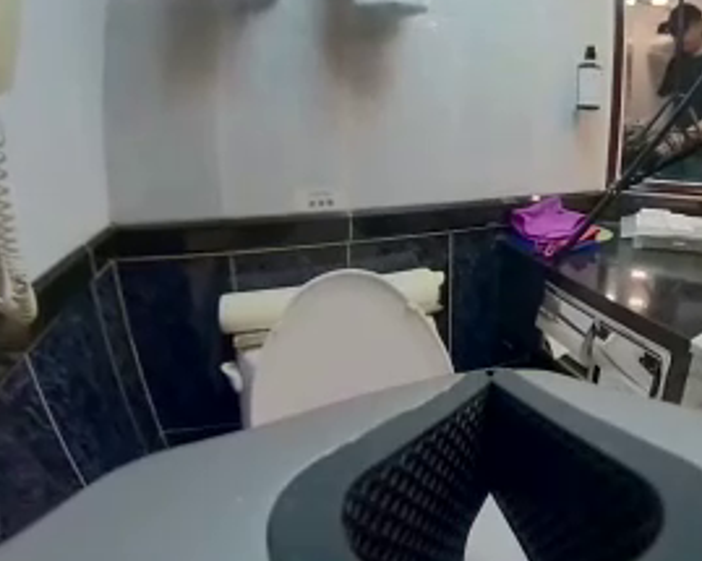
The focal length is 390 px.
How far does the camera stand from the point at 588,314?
2.043 ft

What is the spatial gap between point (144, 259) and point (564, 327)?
0.812 metres

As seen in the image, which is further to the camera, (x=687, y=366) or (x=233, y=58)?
(x=233, y=58)

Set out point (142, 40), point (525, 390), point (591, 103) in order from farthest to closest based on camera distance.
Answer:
point (591, 103) → point (142, 40) → point (525, 390)

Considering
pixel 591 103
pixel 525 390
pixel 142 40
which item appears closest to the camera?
pixel 525 390

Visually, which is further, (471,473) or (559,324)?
(559,324)

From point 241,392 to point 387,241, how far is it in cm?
40.4

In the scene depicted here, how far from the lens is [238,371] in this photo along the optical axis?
0.768 m

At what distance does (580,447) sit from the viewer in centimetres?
7.3

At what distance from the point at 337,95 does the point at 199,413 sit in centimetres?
74.5

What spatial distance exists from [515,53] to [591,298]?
565 millimetres

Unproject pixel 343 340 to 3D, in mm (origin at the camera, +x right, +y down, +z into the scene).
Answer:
(-14, 99, 687)

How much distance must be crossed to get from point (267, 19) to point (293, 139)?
0.751 feet

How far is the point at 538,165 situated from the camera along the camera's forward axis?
835 millimetres

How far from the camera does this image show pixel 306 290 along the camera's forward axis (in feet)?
2.157

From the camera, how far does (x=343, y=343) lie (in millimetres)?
688

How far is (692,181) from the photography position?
0.746 m

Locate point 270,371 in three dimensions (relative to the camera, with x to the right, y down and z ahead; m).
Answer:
(-0.129, 0.144, 0.669)

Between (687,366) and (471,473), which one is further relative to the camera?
(687,366)

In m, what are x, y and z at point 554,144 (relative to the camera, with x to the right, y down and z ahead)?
(0.481, -0.318, 0.822)

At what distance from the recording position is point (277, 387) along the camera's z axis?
0.676 metres

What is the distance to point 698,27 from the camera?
732mm

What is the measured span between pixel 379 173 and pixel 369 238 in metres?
0.138
